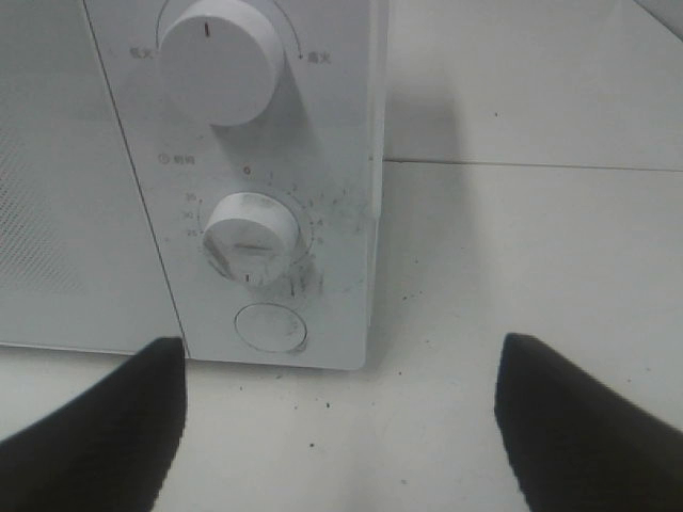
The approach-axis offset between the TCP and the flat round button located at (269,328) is 129 mm.
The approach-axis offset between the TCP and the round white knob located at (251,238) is 93 mm.
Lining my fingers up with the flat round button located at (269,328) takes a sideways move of 33 mm left.
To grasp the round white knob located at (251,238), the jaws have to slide left.
